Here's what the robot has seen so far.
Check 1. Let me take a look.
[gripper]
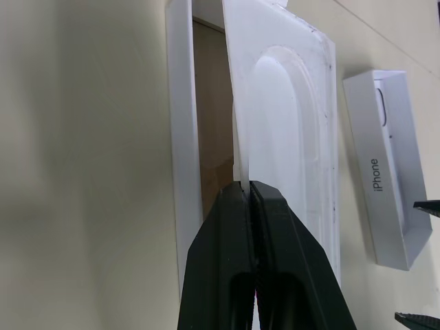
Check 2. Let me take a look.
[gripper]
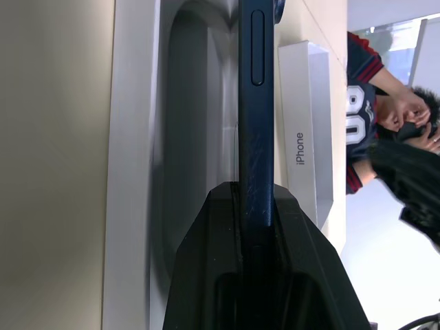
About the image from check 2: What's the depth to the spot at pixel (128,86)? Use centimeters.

8.4 centimetres

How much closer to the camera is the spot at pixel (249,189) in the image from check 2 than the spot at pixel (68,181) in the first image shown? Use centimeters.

3.4 centimetres

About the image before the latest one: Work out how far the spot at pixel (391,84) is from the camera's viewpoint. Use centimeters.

32.1 centimetres

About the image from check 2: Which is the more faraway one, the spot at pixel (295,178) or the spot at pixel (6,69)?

the spot at pixel (295,178)

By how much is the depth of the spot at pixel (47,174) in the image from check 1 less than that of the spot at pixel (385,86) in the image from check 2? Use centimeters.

82.5 centimetres

